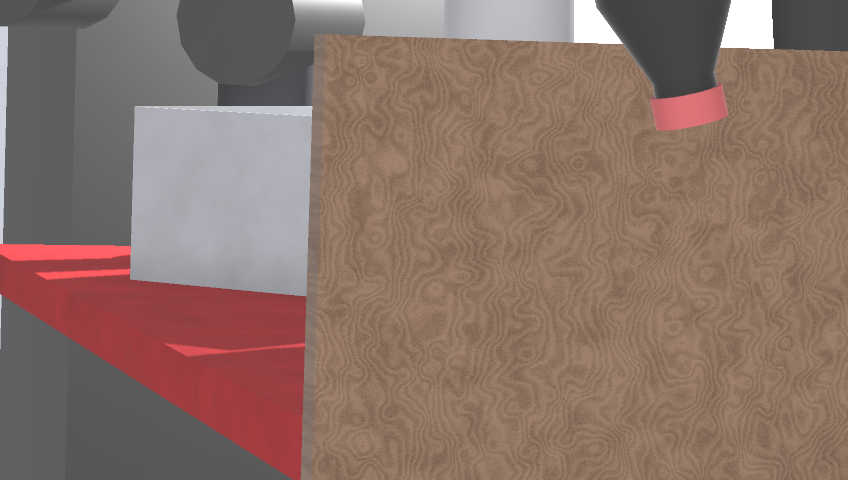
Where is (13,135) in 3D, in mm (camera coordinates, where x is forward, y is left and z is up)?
(4438, 575, 146)

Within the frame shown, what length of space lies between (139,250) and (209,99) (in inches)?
70.80

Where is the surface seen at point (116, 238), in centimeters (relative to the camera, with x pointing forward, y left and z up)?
(396.4, 38.4, 0.2)

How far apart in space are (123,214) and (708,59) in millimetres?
2728

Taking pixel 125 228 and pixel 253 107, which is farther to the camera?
pixel 125 228

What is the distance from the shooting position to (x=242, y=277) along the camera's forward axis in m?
2.143

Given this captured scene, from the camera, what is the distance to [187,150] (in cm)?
216.7

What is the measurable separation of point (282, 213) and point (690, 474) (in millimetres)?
736

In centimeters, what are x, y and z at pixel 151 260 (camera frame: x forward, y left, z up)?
(218.9, 18.8, -1.4)

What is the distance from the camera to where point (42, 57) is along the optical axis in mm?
4194

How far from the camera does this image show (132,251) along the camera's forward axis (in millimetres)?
2199

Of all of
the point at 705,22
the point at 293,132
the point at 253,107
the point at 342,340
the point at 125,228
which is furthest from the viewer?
the point at 125,228

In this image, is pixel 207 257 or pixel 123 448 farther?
pixel 123 448

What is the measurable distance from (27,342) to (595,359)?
2.938 metres

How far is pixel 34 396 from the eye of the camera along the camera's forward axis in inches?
166.05

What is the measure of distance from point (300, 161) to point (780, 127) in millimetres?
725

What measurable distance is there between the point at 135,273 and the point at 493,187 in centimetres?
83.8

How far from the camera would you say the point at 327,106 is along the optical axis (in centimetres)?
137.0

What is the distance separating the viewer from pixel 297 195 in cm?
211.3

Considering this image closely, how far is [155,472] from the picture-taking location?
3999mm

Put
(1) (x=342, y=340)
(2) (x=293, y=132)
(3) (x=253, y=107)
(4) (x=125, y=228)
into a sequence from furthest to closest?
1. (4) (x=125, y=228)
2. (3) (x=253, y=107)
3. (2) (x=293, y=132)
4. (1) (x=342, y=340)

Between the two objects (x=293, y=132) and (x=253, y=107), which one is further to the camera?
(x=253, y=107)

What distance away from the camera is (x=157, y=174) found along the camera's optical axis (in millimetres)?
2183
